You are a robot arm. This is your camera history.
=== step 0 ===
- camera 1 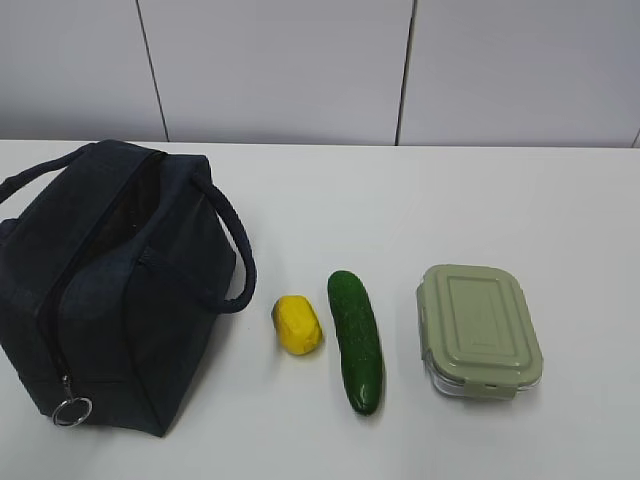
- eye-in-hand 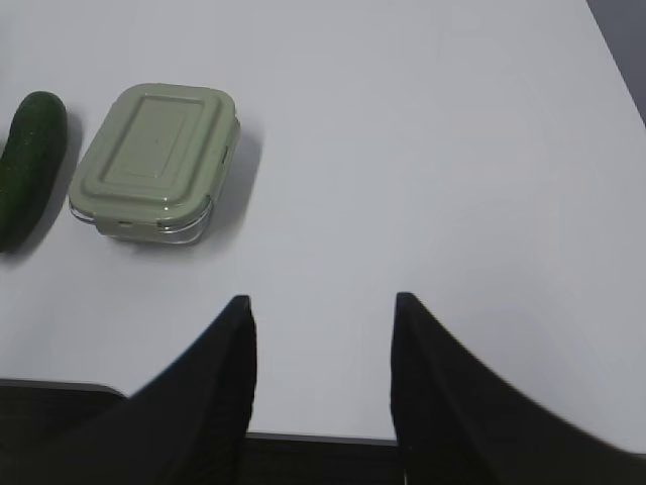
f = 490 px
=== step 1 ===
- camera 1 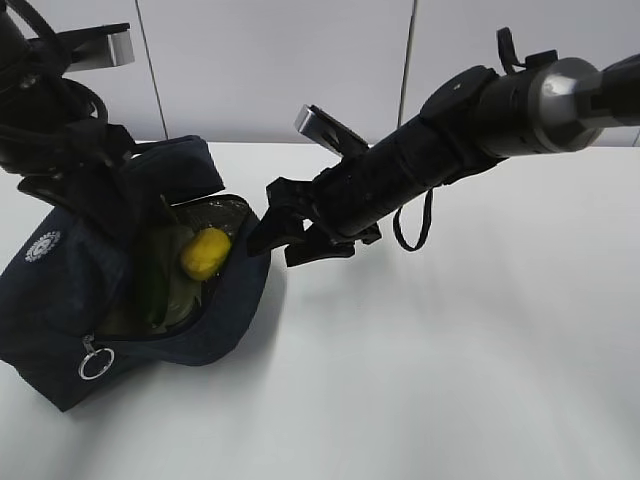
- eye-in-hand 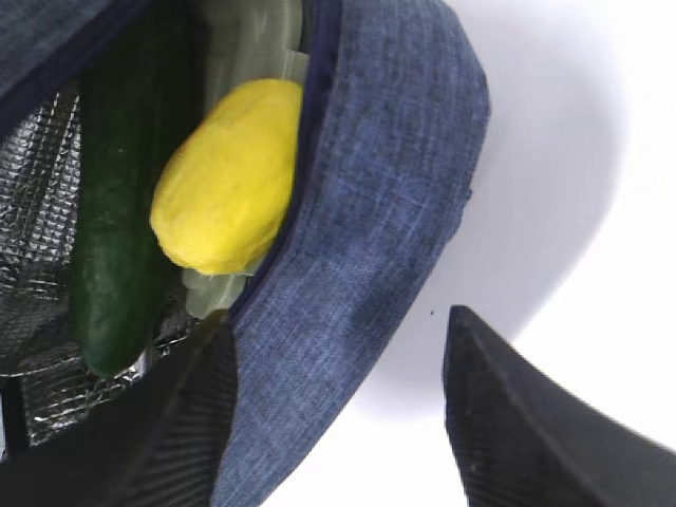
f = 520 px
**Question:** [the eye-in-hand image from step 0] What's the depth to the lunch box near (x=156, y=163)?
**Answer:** 36.3 centimetres

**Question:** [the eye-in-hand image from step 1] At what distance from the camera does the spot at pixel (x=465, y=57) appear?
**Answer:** 12.8 centimetres

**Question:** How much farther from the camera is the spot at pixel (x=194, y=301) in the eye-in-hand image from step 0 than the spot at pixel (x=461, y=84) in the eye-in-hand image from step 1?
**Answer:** 23.7 centimetres

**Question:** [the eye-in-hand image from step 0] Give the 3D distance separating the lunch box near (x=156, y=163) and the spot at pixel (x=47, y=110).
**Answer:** 14.5 centimetres

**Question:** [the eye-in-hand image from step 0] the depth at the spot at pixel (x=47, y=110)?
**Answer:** 43.1 centimetres

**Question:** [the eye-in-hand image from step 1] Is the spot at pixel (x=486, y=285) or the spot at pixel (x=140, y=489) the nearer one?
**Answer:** the spot at pixel (x=140, y=489)

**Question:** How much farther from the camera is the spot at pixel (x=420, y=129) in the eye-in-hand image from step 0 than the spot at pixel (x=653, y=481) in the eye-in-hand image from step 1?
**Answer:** 40.3 centimetres

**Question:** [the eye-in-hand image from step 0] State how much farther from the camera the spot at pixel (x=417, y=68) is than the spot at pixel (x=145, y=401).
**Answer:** 43.6 centimetres

